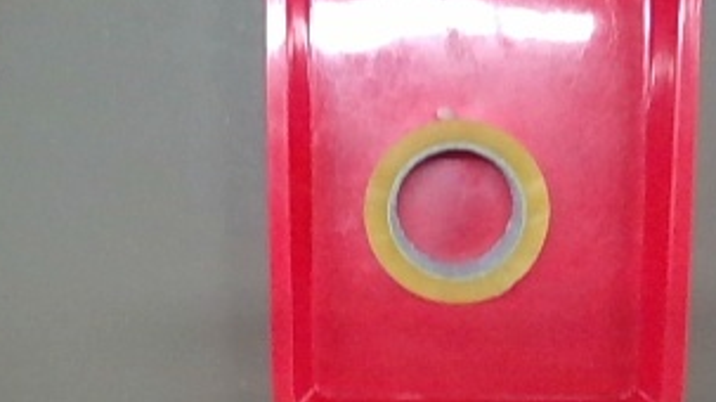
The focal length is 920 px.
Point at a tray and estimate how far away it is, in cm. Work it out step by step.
Position in the image: (320, 159)
Edges: (270, 180), (693, 180)
Apparent size = 693 - 270 = 423 px
True size ~ 26.1 cm
Depth = focal length * true size / apparent size = 920 * 26.1 / 423 = 56.8 cm
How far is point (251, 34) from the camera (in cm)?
58.6
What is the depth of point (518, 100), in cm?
58.5
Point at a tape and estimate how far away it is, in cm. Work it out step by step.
Position in the image: (454, 209)
Edges: (393, 147), (523, 278)
Apparent size = sqrt((523 - 393)**2 + (278 - 147)**2) = 185 px
True size ~ 11.8 cm
Depth = focal length * true size / apparent size = 920 * 11.8 / 185 = 58.7 cm
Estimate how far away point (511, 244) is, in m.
0.584
